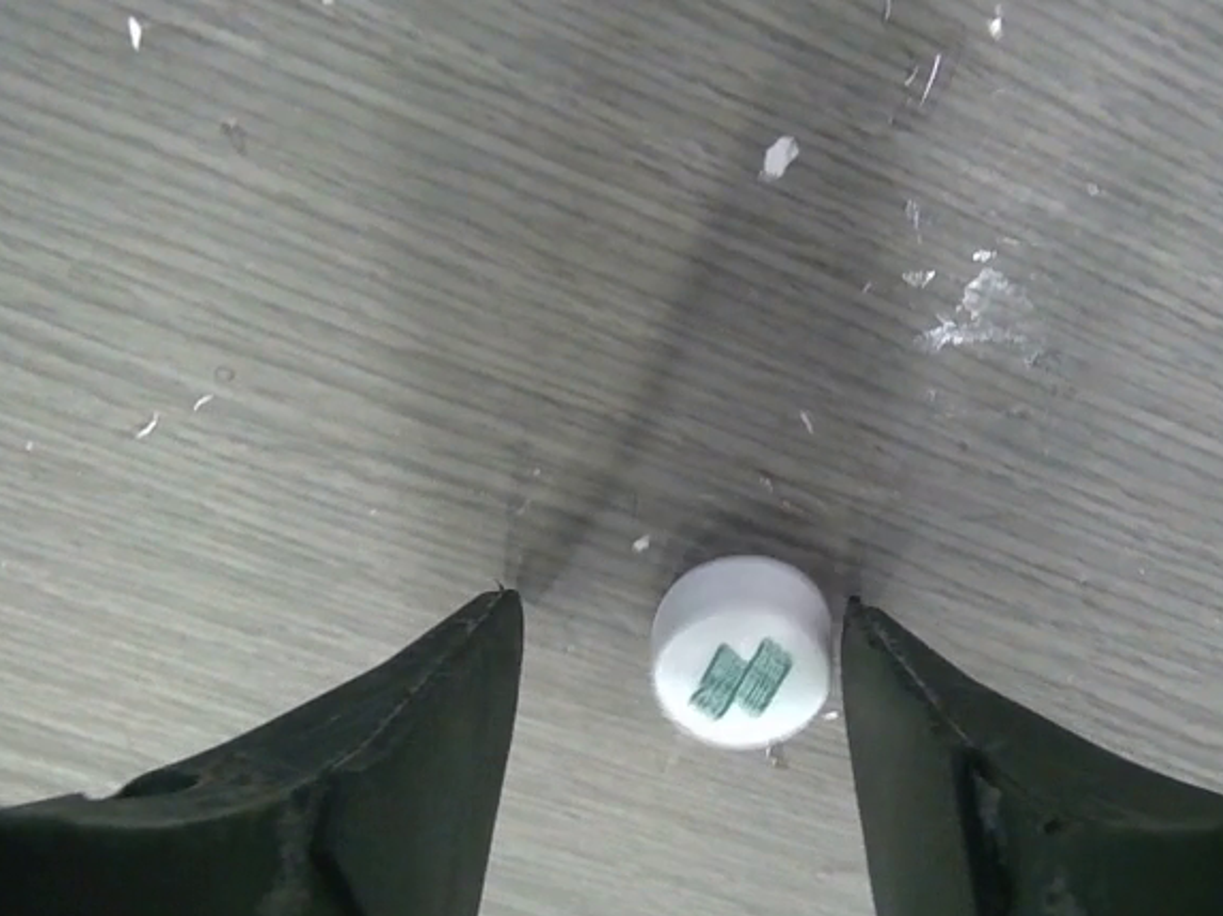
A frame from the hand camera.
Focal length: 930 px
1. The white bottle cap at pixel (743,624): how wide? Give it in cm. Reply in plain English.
The span of the white bottle cap at pixel (743,624) from edge to edge is 2.7 centimetres.
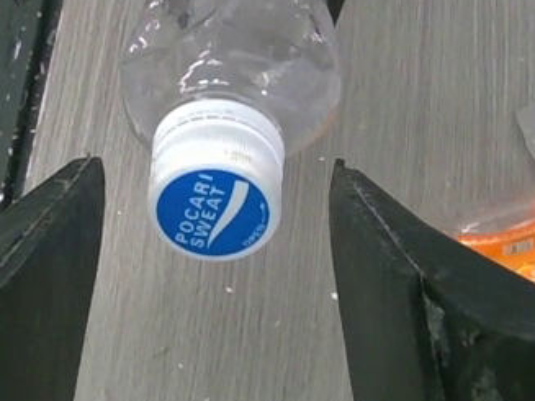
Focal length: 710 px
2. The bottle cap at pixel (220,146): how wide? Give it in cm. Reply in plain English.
The span of the bottle cap at pixel (220,146) from edge to edge is 2.8 centimetres.
